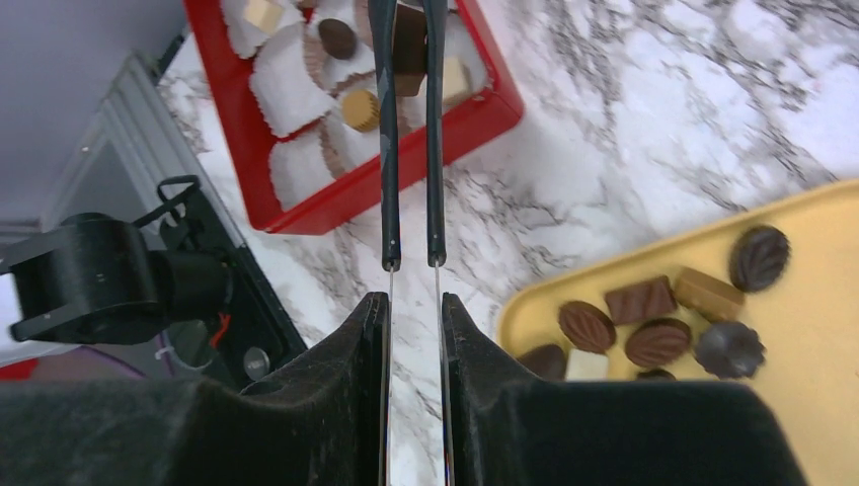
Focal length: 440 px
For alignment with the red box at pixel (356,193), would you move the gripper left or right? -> Left.
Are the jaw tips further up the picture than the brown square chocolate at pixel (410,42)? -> No.
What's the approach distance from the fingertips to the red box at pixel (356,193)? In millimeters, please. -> ~139 millimeters.
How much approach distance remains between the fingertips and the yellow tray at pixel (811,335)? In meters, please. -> ~0.024 meters.
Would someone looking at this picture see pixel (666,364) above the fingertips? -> No.
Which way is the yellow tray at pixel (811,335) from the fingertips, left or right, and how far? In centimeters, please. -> Right by 19.6 centimeters.
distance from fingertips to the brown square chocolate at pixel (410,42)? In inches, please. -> ~3.7 inches.
